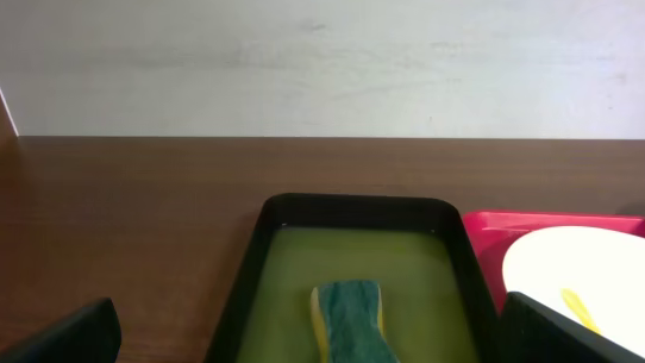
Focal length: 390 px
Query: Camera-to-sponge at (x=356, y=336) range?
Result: approx. 10.2 in
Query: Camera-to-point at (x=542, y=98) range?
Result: approx. 22.9 in
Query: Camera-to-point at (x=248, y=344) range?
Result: approx. 11.1 in
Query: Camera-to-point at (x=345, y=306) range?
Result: approx. 11.2 in
